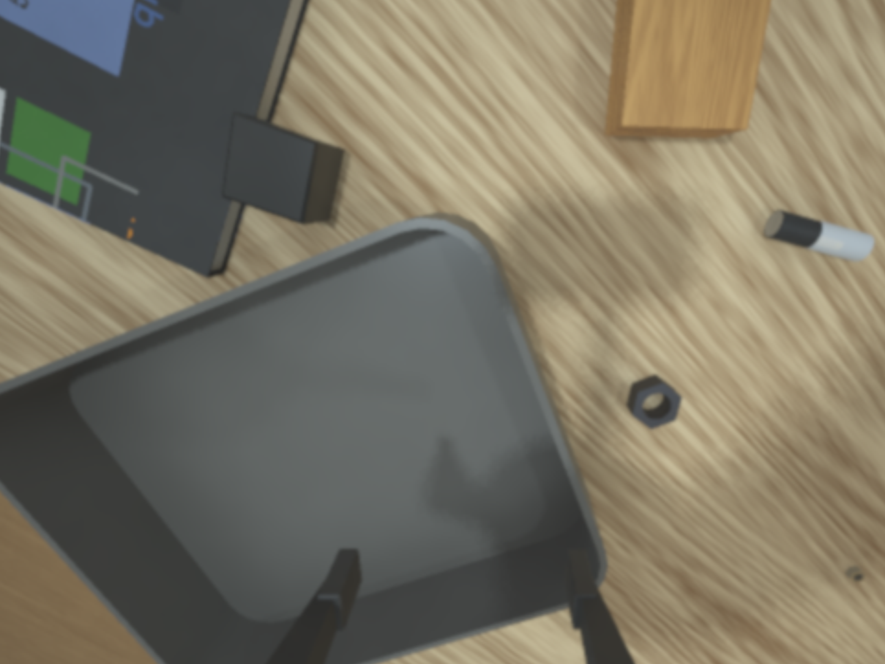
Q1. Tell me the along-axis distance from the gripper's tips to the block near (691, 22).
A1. The block near (691, 22) is 9.2 cm ahead.

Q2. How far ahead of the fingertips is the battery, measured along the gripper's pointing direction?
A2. Around 11.2 cm to go.

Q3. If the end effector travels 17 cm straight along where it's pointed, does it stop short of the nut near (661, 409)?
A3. nope

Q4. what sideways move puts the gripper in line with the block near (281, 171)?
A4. About 8.0 cm left.

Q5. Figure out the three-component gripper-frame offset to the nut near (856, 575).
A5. The move is 26.1 cm right, 13.8 cm down and 12.7 cm forward.

